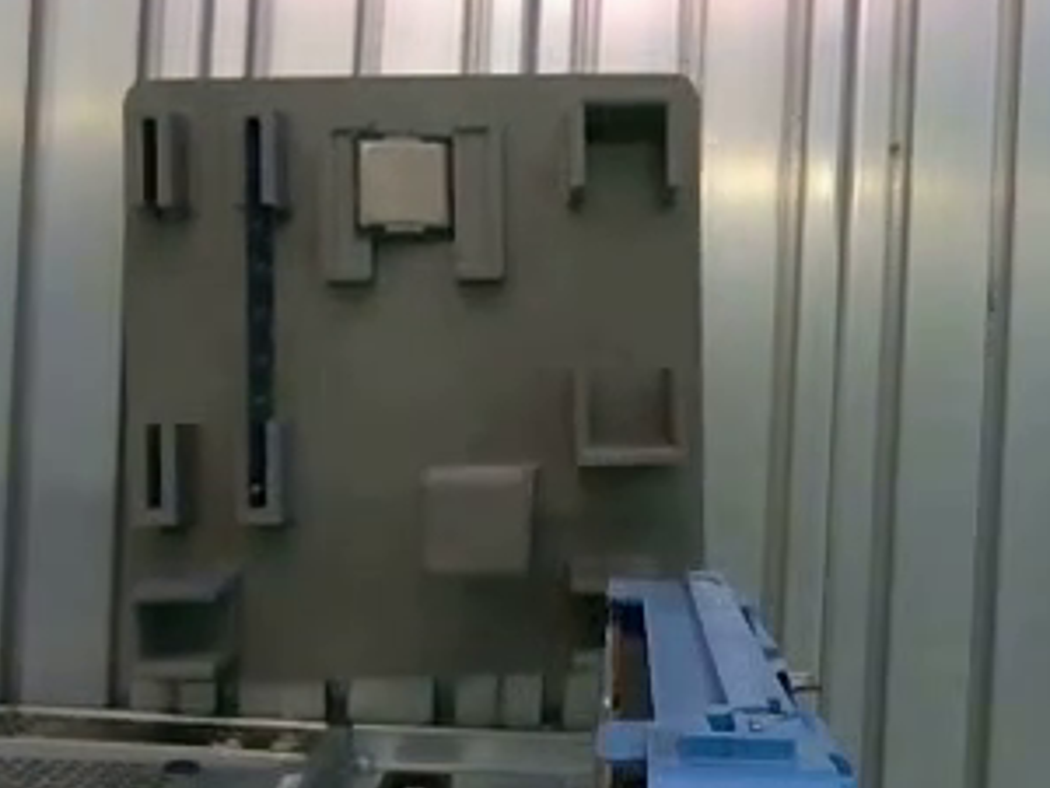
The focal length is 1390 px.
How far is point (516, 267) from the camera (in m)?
0.50
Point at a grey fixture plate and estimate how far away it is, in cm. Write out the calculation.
Position in the image: (404, 369)
Opposite edges: (407, 78), (407, 723)
Size in the image = 723 − 78 = 645 px
Physical size ≈ 23.5 cm
Depth = focal length × physical size ÷ size in the image = 1390 × 23.5 ÷ 645 = 50.6 cm
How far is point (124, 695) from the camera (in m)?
0.51
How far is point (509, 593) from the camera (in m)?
0.51
